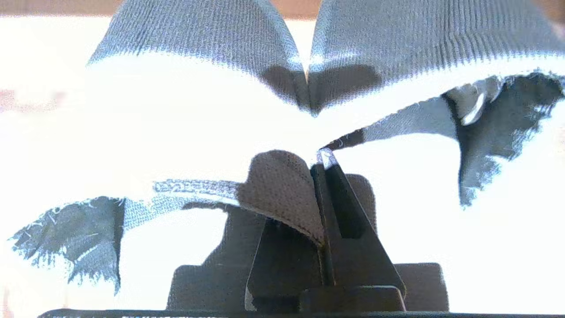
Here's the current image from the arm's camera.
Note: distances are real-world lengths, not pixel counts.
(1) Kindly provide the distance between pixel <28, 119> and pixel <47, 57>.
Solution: about 3.9 in
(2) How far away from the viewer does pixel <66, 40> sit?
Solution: about 17.3 in
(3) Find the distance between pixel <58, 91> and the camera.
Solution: about 17.2 in
